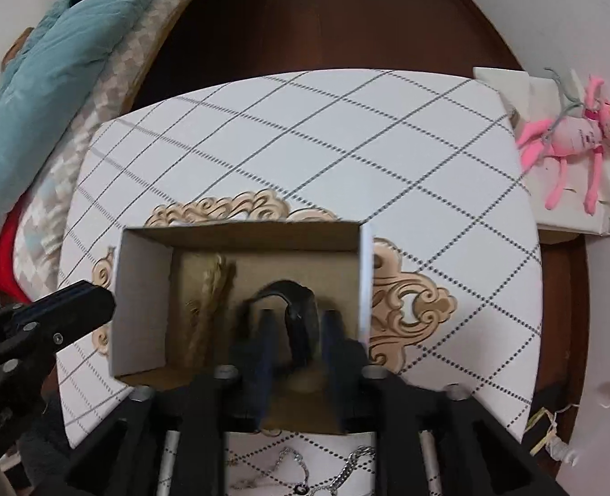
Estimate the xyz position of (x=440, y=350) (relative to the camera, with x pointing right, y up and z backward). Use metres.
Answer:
(0.107, -0.080, -0.188)

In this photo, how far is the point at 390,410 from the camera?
0.063 meters

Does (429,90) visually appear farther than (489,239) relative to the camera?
Yes

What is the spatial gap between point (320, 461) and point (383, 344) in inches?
4.62

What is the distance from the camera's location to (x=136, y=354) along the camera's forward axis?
0.605ft

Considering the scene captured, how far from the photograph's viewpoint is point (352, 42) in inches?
31.89

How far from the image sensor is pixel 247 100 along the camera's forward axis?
0.267m

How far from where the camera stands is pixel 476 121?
0.715ft

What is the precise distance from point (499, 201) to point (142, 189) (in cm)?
36.3

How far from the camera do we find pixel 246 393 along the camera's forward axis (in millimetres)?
73

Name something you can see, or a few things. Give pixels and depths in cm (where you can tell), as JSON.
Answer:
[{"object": "pink plush toy", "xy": [570, 140]}, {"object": "table", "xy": [435, 167], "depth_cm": 21.7}, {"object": "wooden bead bracelet", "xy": [211, 293]}, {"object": "black watch band", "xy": [296, 316]}, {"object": "open cardboard box", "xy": [139, 293], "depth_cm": 19.5}, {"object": "thin necklace", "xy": [291, 469]}]

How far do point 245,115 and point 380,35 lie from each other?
92.7cm

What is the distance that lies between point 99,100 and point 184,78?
28.25 inches

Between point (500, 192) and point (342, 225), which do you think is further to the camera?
point (500, 192)

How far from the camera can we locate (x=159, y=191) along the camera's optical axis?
0.264 meters

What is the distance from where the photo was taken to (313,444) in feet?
0.620

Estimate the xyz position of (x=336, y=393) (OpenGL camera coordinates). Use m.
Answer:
(0.010, -0.046, -0.079)
